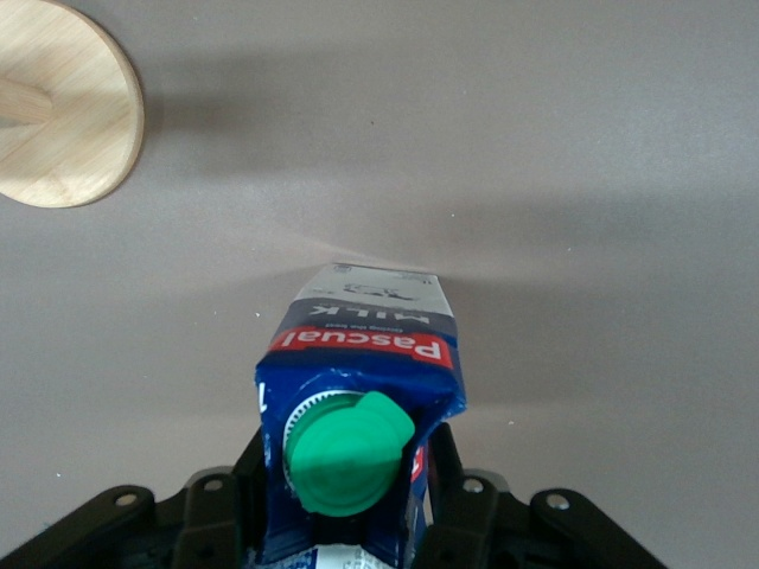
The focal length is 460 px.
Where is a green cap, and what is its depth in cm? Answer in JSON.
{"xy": [344, 449], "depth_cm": 11.9}
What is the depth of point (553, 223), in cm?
30.0
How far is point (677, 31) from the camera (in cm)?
27.5
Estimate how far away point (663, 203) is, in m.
0.295
